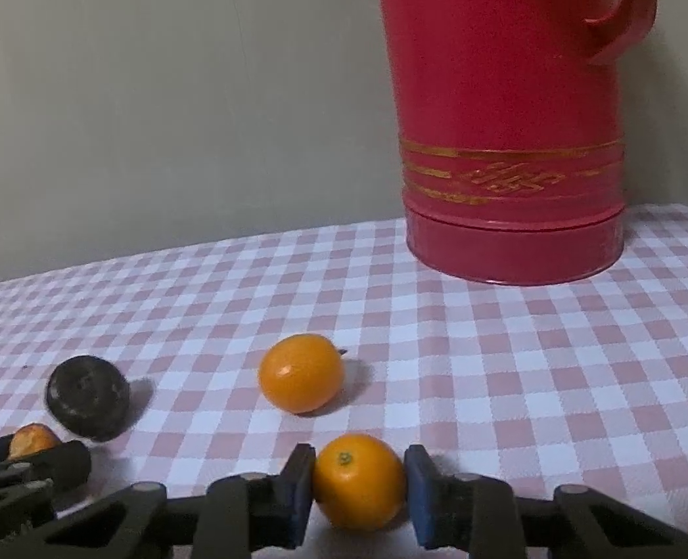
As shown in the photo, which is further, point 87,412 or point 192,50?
point 192,50

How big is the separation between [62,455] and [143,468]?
36 millimetres

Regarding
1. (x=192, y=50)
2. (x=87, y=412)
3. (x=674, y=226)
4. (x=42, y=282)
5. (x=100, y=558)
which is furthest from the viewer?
(x=42, y=282)

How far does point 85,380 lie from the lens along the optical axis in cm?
20.0

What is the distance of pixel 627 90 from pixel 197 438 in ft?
1.268

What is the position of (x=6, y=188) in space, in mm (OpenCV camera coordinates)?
(-367, -111, 439)

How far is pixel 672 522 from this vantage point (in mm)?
117

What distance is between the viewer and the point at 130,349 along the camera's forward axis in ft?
0.894

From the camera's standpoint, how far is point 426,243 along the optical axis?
11.52 inches

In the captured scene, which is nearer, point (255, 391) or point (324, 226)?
point (255, 391)

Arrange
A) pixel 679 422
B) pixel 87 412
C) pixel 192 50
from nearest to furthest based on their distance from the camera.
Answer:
pixel 679 422, pixel 87 412, pixel 192 50

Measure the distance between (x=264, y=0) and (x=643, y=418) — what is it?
1.215ft

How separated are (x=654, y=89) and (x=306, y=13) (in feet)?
0.922

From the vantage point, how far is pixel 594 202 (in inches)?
9.59

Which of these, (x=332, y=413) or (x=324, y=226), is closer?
(x=332, y=413)

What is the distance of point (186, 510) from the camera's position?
0.085 meters

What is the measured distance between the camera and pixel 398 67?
26.5 cm

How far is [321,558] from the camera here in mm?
135

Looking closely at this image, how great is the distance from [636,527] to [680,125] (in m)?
0.391

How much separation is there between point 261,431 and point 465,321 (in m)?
0.113

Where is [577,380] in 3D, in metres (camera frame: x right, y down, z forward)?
(0.098, 0.041, 0.188)

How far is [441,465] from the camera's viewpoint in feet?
0.530

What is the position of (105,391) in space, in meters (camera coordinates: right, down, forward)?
(-0.110, 0.049, 0.202)
